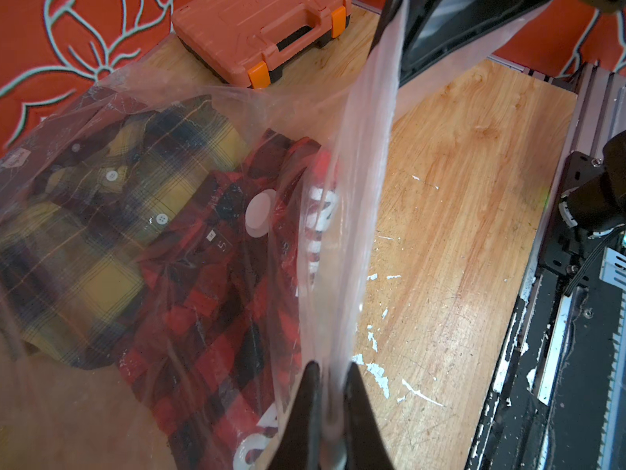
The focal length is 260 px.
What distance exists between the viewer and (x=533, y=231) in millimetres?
345

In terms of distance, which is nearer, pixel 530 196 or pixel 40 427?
pixel 40 427

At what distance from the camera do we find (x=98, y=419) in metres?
0.313

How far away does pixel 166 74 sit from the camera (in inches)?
18.92

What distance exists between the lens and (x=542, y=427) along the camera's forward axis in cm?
27.6

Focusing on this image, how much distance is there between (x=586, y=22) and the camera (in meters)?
0.408

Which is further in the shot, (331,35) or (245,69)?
(331,35)

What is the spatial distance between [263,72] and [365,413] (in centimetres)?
46.8

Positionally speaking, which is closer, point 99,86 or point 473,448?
point 473,448

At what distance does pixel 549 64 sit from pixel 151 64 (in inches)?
29.77

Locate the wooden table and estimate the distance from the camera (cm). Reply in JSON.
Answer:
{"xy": [460, 203], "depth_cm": 36.6}

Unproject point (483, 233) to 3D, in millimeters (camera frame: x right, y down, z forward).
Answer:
(238, -2, 350)

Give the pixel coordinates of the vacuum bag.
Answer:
(362, 203)

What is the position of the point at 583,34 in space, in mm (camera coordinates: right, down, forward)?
(477, -330, 420)

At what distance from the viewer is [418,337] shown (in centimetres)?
31.5

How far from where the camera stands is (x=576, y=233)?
0.331m

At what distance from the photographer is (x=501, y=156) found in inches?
15.24

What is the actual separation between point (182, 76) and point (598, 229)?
67.3cm

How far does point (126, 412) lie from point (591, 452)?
0.506m
